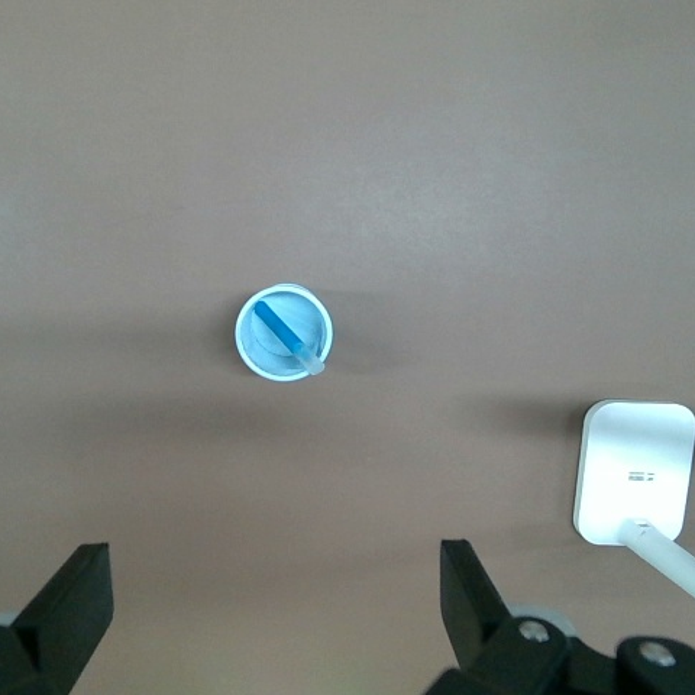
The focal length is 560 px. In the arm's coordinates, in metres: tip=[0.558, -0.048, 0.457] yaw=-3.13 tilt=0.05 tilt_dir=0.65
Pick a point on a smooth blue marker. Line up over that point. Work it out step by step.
Smooth blue marker: pixel (304, 355)
Where the gripper would land: (312, 359)
Error right in the picture ≈ -0.007 m
Error up in the picture ≈ 0.003 m
Picture right, in the arm's axes = (cos(yaw), sin(yaw)) = (cos(-3.13), sin(-3.13)) = (-1.000, -0.012)
Picture up, in the arm's axes = (-sin(yaw), cos(yaw)) = (0.012, -1.000)
Move = error right × picture right + error up × picture up = -0.007 × (-1.000, -0.012) + 0.003 × (0.012, -1.000) = (0.007, -0.003) m
Target = tip + move = (0.558, -0.048) + (0.007, -0.003) = (0.565, -0.051) m
Distance to move = √(0.007² + (-0.003)²) = 0.008 m
Lined up already (within 0.02 m)? 0.008 < 0.02, so yes
